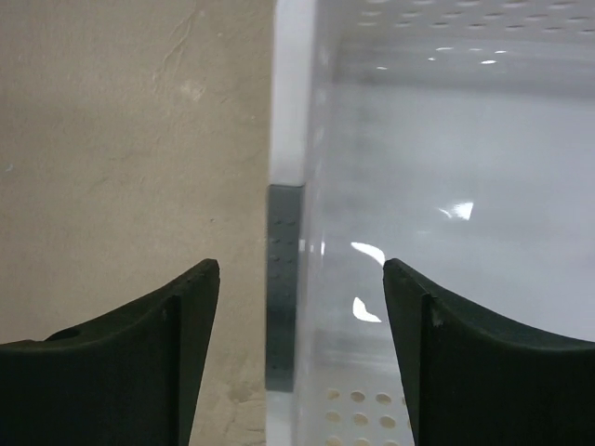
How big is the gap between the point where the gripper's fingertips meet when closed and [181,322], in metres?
0.057

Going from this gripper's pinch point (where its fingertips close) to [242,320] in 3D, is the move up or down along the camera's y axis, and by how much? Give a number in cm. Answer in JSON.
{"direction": "down", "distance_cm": 4.1}

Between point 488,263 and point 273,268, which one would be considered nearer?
point 273,268

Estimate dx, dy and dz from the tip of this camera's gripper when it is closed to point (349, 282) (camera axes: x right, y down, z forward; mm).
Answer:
(27, 16, 62)

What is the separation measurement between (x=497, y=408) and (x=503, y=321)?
2.6cm

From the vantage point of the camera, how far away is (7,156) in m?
0.199

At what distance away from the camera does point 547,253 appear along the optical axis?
0.651 ft

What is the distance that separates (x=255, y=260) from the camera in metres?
0.211

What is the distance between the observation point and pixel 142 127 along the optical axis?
0.623 feet

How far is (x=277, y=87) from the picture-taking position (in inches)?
3.99

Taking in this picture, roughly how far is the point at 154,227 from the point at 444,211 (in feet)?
0.529

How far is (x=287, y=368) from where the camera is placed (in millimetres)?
131

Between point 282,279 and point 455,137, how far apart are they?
122 mm

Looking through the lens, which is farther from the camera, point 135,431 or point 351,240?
point 351,240

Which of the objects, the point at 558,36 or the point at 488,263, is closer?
the point at 558,36

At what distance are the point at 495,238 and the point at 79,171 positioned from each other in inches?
9.11

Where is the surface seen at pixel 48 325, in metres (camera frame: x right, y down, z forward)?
(-0.166, 0.064, 0.235)

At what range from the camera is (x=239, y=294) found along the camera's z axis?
21.9 centimetres

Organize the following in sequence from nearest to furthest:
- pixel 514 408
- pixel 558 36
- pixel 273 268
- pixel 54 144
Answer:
pixel 514 408 < pixel 273 268 < pixel 558 36 < pixel 54 144

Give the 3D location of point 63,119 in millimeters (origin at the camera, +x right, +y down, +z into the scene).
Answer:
(-127, -57, 191)

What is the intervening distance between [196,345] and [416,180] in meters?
0.133

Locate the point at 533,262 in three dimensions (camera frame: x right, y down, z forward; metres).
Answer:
(0.127, 0.019, 0.201)

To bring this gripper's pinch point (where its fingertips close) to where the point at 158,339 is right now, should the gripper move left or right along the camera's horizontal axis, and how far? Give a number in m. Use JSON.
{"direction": "left", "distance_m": 0.035}

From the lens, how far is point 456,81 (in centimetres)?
17.4

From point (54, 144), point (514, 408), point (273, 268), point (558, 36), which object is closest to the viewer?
point (514, 408)

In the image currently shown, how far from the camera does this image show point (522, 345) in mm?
60
